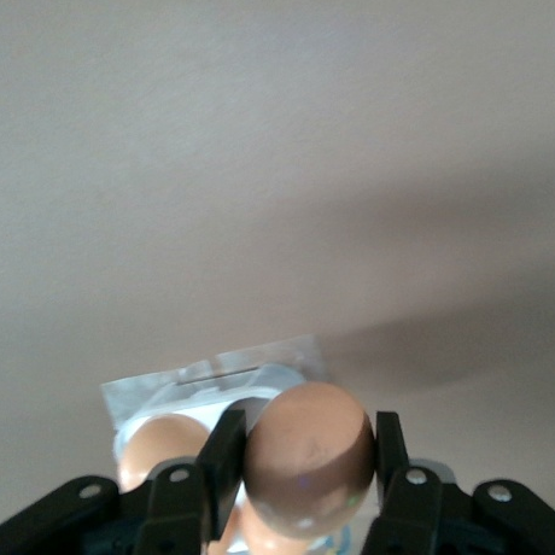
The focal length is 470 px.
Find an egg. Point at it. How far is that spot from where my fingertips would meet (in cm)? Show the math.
Where the fingertips would meet: at (312, 437), depth: about 16.4 cm
Egg: at (167, 437), depth: about 23.7 cm
Forward = object depth - fingertip depth = 23.7 - 16.4 = 7.3 cm
Right of the fingertips: about -7.9 cm
Down from the fingertips: about 2.7 cm
Total distance = sqrt(forward^2 + right^2 + down^2) = sqrt(7.3^2 + (-7.9)^2 + 2.7^2) = 11.1 cm
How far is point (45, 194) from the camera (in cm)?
24.7
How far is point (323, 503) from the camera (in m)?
0.138
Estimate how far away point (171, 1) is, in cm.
22.1
